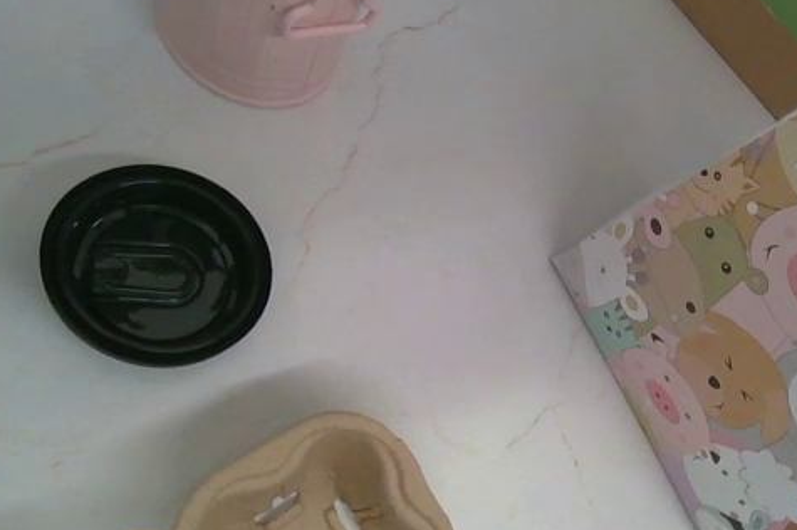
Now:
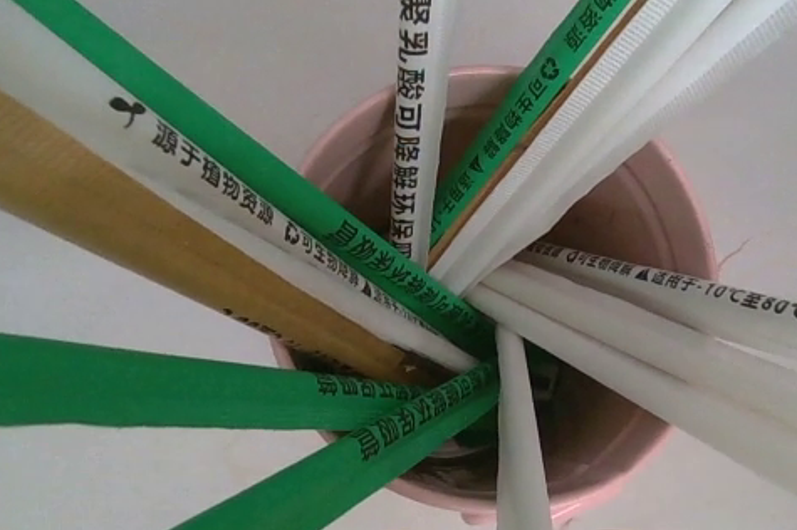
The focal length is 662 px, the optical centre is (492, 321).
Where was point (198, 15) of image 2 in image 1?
out of view
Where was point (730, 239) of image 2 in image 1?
[444, 2]
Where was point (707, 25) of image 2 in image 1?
out of view
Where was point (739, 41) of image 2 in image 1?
out of view
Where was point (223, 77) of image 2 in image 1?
out of view
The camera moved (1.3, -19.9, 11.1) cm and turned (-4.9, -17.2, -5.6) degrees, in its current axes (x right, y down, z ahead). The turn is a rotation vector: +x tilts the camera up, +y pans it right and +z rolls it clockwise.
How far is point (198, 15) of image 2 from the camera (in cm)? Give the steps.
Same point in image 1: out of view, so can't triangulate
Depth ≈ 24.3 cm
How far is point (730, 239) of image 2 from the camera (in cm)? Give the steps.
Same point in image 1: (444, 2)
Lens distortion: small
Without the rotation = (444, 2) rotated by (4.9, 17.2, 5.6) degrees = (685, -76)
Parallax in y = -76 − 239 = -315 px
Pixels from centre = -76 − 321 = -397 px
Depth = (focal length × move down − pixels from centre × move ahead) / parallax = (662 × (-19.9) − (-397) × 11.1) / (-315) = (-13173.8 − (-4406.7)) / (-315) = -8767.1 / (-315) = 27.8 cm
